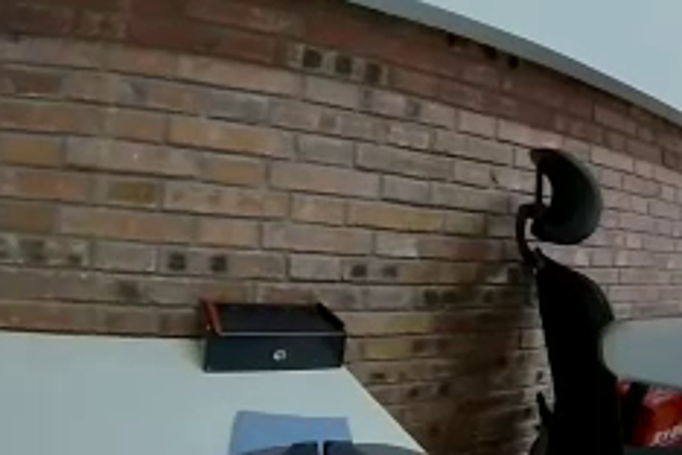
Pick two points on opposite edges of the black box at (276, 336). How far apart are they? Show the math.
True size ≈ 24.2 cm
Edge pixels: (202, 336), (345, 336)
Size in pixels = 345 − 202 = 143 px
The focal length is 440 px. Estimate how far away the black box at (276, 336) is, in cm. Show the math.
Depth = focal length × true size ÷ size in pixels = 440 × 24.2 ÷ 143 = 74.5 cm
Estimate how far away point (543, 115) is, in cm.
104.0
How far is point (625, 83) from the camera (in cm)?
93.9
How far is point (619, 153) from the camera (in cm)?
116.1
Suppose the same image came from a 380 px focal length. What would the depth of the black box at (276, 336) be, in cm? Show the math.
Depth = focal length × true size ÷ size in pixels = 380 × 24.2 ÷ 143 = 64.3 cm
